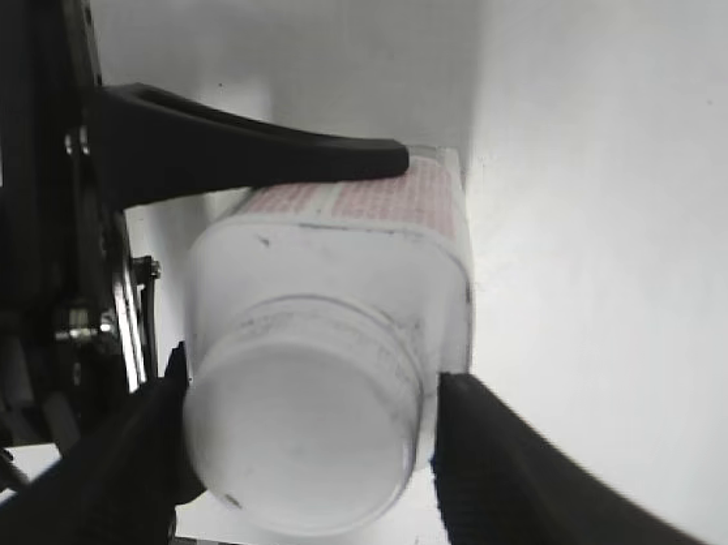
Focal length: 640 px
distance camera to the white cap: 96 millimetres
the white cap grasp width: 35 millimetres
